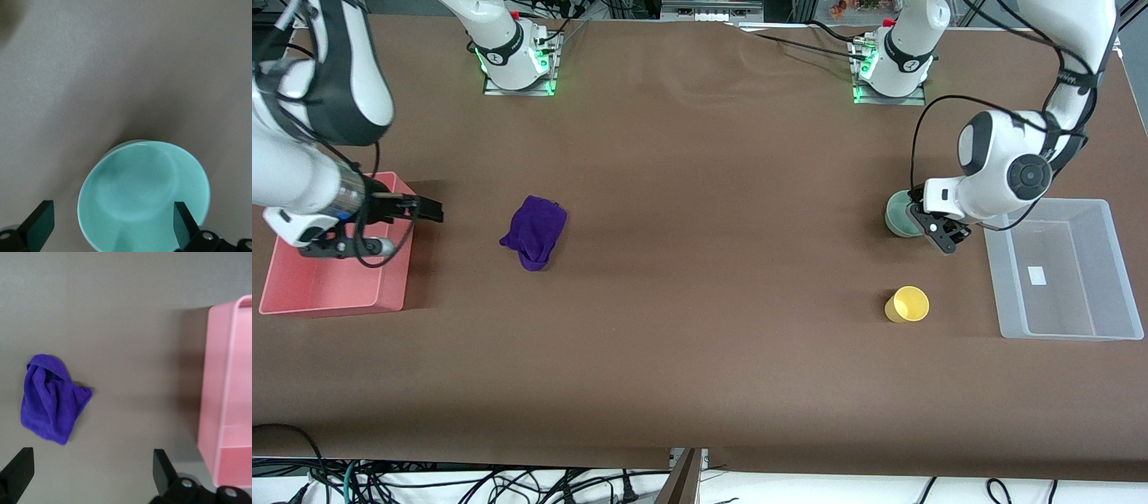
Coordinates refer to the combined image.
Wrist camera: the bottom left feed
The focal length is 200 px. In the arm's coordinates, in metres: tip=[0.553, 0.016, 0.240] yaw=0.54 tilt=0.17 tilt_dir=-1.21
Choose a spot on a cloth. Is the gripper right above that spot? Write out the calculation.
Cloth: pixel (52, 401)
Going straight down, the gripper lands at: (105, 374)
Error right in the image ≈ -0.093 m
Error up in the image ≈ -0.037 m
Image right, in the arm's axes = (cos(yaw), sin(yaw)) = (cos(0.54), sin(0.54)) = (0.858, 0.514)
Image up, in the arm's axes = (-sin(yaw), cos(yaw)) = (-0.514, 0.858)
Move = error right × image right + error up × image up = -0.093 × (0.858, 0.514) + (-0.037) × (-0.514, 0.858) = (-0.061, -0.080) m
Target = tip + move = (0.553, 0.016) + (-0.061, -0.080) = (0.492, -0.064) m
Distance to move = √((-0.061)² + (-0.080)²) = 0.101 m
Lined up (within 0.02 m)? 0.101 ≥ 0.02, so no
